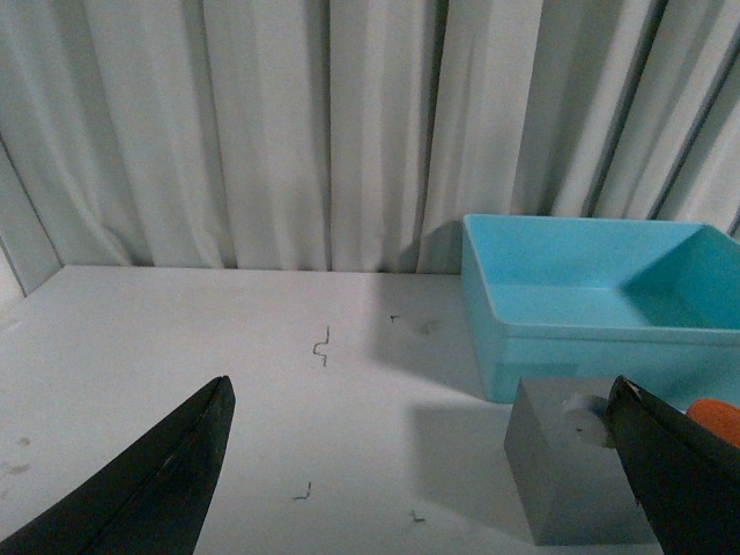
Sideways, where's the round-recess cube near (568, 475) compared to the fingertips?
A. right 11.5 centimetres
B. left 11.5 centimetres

A

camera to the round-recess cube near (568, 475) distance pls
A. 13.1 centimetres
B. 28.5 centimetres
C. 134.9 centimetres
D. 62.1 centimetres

B

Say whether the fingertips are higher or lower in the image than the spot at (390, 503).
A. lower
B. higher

B

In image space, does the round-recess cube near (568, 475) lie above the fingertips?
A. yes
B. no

B

